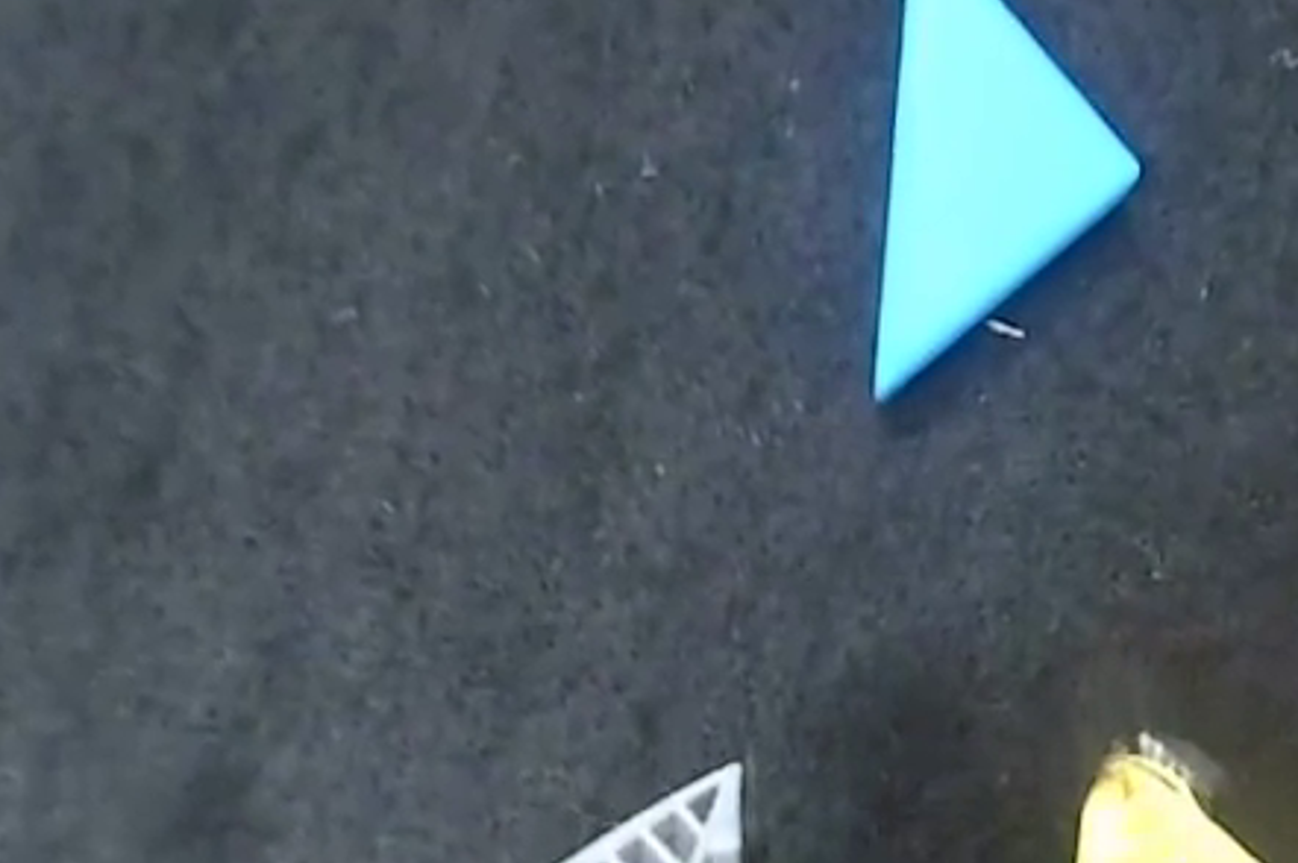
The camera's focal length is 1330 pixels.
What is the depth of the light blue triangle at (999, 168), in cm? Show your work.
True size ≈ 2.5 cm
Edges: (890, 159), (1136, 181)
Size in pixels = √((1136 − 890)² + (181 − 159)²) = 247 px
Distance = focal length × true size / size in pixels = 1330 × 2.5 / 247 = 13.5 cm
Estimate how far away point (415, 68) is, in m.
0.14
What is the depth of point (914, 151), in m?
0.14
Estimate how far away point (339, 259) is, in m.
0.14
